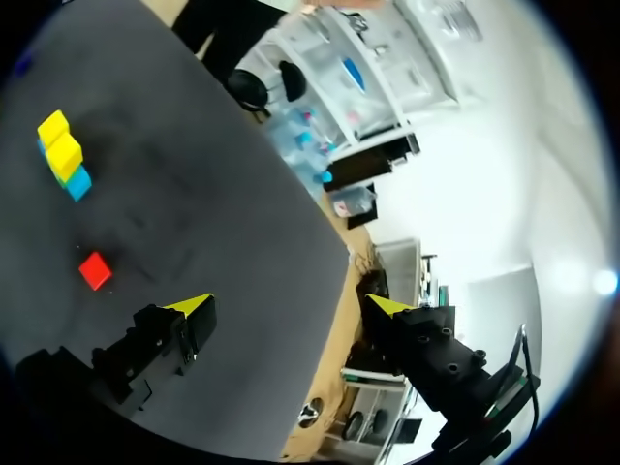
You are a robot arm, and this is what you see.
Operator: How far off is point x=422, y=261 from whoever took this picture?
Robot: 204 centimeters
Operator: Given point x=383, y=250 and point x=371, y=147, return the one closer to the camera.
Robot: Point x=371, y=147
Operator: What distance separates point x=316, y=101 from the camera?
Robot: 141 centimeters
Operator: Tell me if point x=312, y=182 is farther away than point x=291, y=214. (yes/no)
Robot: Yes
